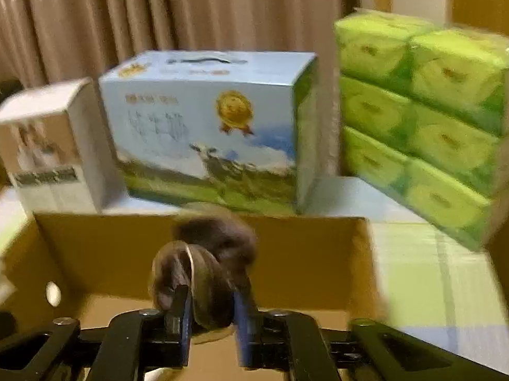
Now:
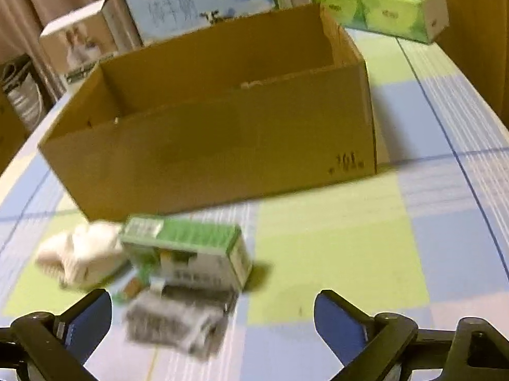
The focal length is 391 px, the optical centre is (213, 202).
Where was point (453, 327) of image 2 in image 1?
out of view
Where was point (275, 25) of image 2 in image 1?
[283, 235]
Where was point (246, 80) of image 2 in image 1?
hidden
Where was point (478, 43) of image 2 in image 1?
out of view
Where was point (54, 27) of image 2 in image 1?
[7, 114]
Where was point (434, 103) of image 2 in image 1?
hidden
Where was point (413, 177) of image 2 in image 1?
out of view
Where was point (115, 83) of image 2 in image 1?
[53, 242]
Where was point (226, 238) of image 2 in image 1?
out of view
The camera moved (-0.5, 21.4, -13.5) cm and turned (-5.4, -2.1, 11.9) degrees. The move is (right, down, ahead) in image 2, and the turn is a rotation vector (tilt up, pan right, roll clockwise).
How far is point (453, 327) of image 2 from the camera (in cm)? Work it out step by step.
Same point in image 1: out of view, so can't triangulate
Depth: about 23.6 cm
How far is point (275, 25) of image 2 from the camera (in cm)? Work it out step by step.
Same point in image 1: (283, 235)
Lens distortion: too large to triangulate
Depth: about 46.8 cm
